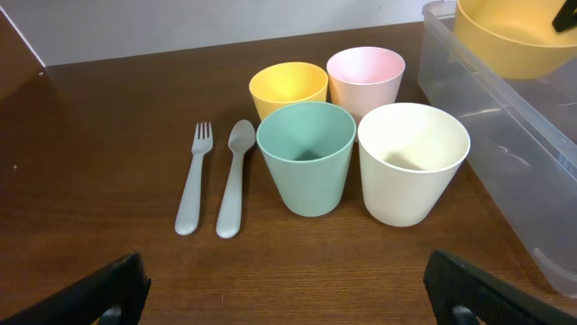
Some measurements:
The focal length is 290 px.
Please tell me how far I should go up or down in the gripper frame to center on the yellow cup at column 291, row 82. I need it in inches. Count down as positive.

-0.4

Distance of the white spoon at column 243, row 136 from the gripper fingertips (inches)?

10.9

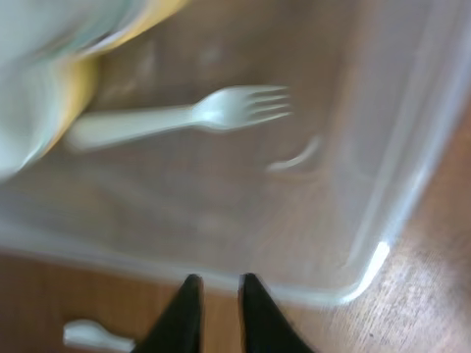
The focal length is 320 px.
Please tell me how far I should go up or down in the gripper frame to center on the white fork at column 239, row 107. I need it in inches. Use signs: + is down.

-0.8

Distance of the container at column 279, row 200 from the gripper fingertips (inches)?

5.9

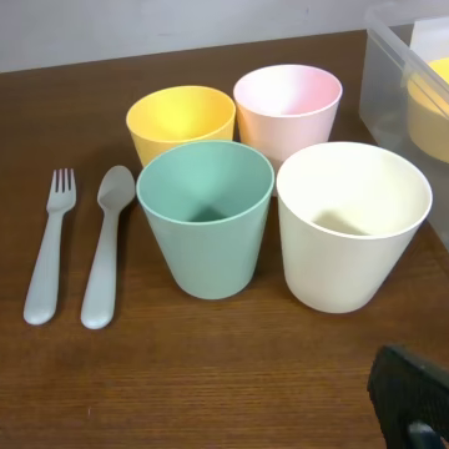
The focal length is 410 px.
Please tell me how far I should go up or down in the gripper frame to center on the pink cup at column 287, row 95. I need it in inches. Count down as positive.

-0.9

Distance of the white spoon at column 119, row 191 from the gripper fingertips (inches)?

10.7

